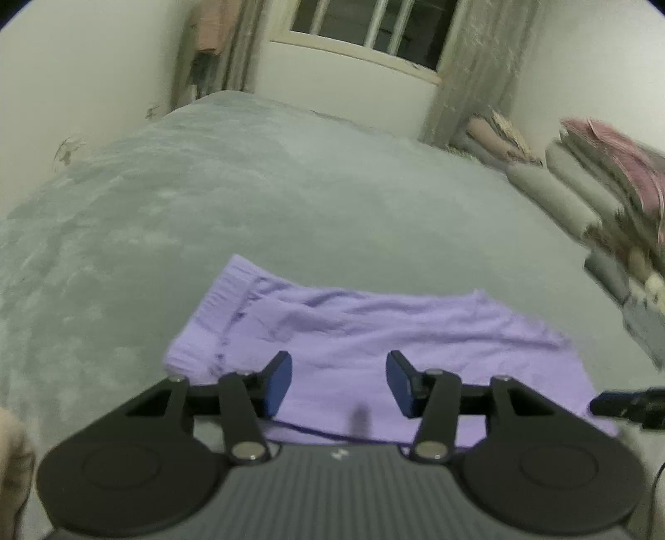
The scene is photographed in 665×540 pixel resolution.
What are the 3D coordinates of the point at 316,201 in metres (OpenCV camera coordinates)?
(-0.031, -0.114, 0.407)

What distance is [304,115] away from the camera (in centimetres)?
103.8

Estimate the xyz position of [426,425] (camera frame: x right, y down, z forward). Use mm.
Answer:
(22, 36, 72)

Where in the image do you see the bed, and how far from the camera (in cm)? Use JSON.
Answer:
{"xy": [249, 200], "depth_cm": 36.0}

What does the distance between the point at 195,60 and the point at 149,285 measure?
7.424ft

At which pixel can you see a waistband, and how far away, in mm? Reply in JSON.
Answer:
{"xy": [220, 299], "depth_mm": 198}

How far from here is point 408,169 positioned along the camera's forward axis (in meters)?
0.748

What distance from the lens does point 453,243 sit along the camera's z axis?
0.432 meters

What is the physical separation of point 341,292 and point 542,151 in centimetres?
240.8

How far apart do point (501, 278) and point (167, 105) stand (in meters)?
2.335

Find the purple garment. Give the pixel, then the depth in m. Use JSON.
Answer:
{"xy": [353, 345], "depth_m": 0.213}

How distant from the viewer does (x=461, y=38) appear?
5.550 feet

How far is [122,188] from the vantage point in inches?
11.61

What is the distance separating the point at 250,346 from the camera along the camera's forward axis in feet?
0.612

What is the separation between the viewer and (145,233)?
24.7 cm

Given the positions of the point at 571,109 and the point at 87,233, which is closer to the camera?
the point at 87,233

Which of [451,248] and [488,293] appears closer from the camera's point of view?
[488,293]

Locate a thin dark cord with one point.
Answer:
(316,432)

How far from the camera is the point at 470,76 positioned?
187.0cm

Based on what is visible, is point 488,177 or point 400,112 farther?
point 400,112
